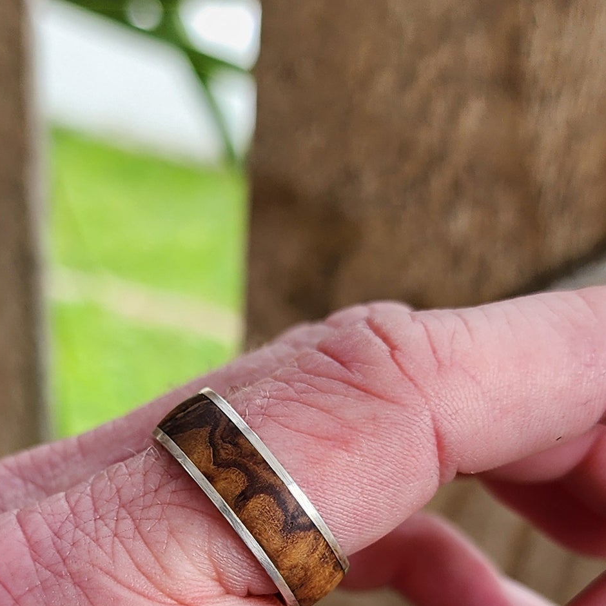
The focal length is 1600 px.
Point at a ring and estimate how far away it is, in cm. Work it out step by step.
Location: (255, 496)
Endpoints: (180, 403), (329, 592)
Size in pixels = √((329 - 180)² + (592 - 403)²) = 241 px
Physical size ≈ 2.1 cm
Distance = focal length × physical size / size in pixels = 1600 × 2.1 / 241 = 13.9 cm
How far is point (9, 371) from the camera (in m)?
0.190
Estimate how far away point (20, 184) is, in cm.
17.7
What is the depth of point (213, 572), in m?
0.141
